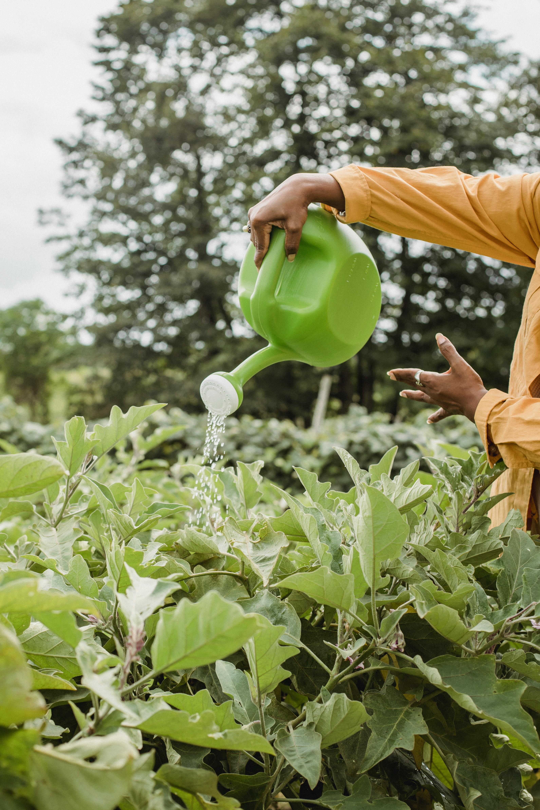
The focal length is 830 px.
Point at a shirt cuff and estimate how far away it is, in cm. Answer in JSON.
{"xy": [484, 421], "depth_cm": 119.5}
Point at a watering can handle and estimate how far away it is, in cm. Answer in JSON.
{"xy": [268, 284], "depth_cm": 130.9}
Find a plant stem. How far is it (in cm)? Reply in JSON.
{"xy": [262, 721], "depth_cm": 82.1}
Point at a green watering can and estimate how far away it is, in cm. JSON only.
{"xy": [303, 305], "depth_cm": 131.8}
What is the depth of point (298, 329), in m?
1.330
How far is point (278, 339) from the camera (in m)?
1.364
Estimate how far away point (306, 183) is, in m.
1.250
